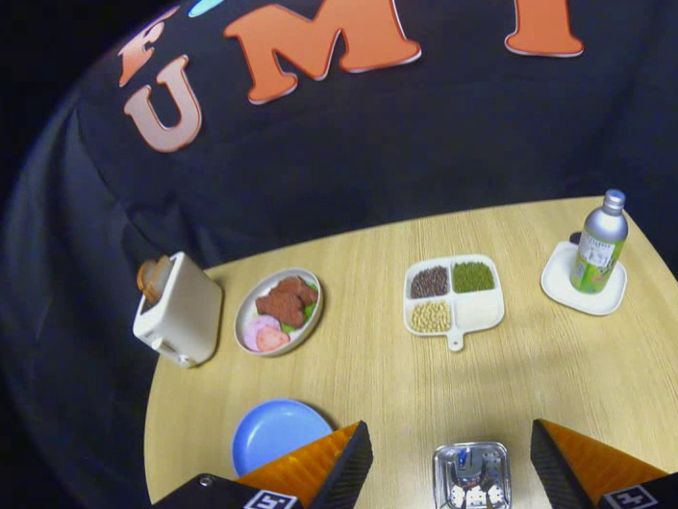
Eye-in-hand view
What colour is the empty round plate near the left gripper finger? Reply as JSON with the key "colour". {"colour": "blue"}
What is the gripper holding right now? Nothing, it's empty.
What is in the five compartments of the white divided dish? It has four compartments, not five.
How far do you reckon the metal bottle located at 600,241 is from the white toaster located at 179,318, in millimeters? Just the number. 715
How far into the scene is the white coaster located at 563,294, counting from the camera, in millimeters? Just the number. 382
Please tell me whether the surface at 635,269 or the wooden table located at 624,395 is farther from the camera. surface at 635,269
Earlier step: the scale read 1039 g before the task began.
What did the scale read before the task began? The scale read 1039 g.
